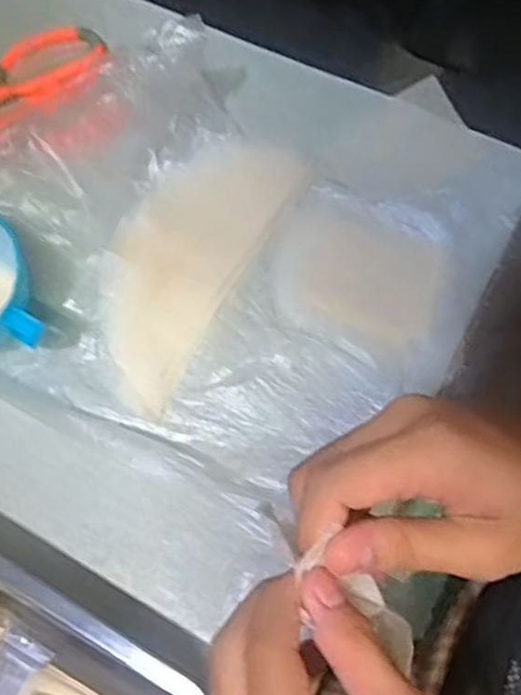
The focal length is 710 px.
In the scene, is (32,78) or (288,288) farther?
(32,78)

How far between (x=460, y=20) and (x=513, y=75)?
4.75 inches

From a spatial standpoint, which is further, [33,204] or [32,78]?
[32,78]

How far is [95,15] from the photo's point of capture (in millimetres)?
535

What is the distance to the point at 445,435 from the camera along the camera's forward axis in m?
0.253

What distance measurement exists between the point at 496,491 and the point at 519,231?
0.835 feet

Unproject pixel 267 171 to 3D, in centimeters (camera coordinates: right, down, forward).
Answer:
(0.5, -11.6, 48.5)

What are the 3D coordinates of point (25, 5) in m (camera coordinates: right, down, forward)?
(-0.169, -0.245, 0.542)

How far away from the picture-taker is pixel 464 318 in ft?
1.460

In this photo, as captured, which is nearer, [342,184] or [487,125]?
[342,184]

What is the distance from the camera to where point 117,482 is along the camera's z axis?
1.413ft

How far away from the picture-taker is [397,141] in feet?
1.594

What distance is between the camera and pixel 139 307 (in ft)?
1.500

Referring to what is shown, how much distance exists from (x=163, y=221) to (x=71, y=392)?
127 mm

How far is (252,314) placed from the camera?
0.458 metres

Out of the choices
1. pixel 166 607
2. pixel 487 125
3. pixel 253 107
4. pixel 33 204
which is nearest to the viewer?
pixel 166 607

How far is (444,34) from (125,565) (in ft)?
3.369

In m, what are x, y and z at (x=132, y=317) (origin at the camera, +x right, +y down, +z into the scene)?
(-0.081, -0.018, 0.456)

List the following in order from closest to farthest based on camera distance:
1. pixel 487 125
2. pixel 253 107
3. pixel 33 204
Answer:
1. pixel 33 204
2. pixel 253 107
3. pixel 487 125

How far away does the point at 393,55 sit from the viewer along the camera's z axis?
1228 millimetres

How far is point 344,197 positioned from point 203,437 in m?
0.185

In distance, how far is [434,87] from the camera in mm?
503

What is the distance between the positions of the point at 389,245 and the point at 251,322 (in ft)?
0.342
